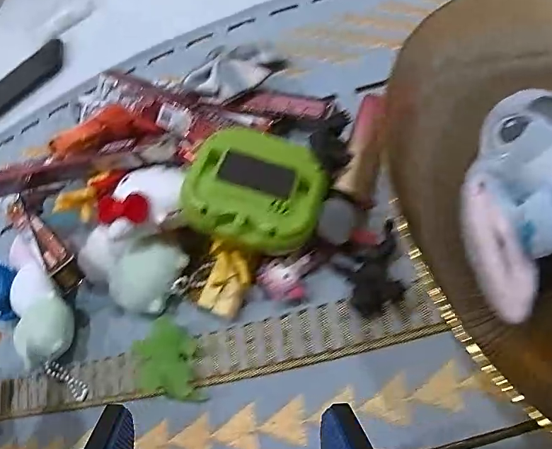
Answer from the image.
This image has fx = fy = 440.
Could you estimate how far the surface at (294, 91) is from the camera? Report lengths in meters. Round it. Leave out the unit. 0.30
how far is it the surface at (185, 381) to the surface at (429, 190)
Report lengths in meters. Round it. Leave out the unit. 0.16
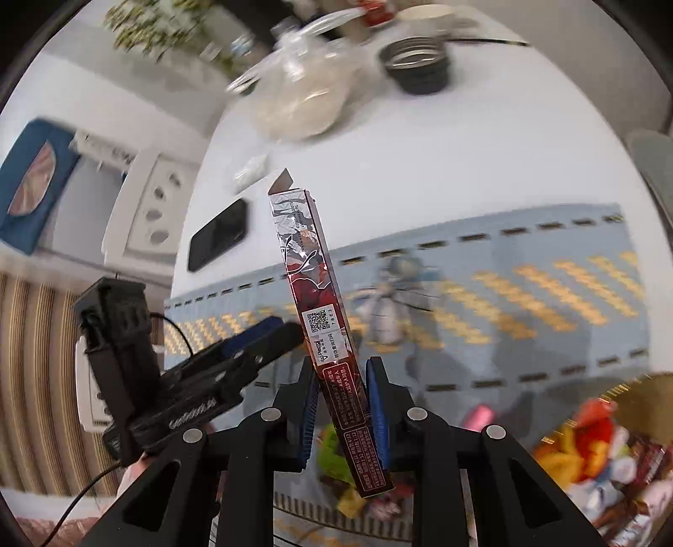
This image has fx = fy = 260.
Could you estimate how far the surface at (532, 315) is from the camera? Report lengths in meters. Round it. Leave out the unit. 0.17
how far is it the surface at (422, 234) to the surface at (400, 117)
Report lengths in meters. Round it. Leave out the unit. 0.18
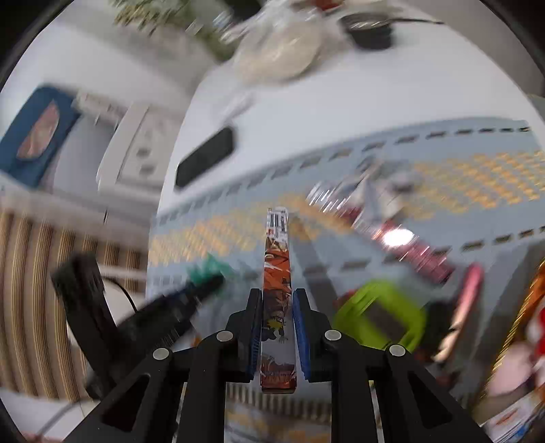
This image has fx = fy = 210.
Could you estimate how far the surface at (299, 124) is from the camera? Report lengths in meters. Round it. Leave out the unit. 0.26
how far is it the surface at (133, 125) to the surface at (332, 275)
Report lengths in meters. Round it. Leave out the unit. 0.66
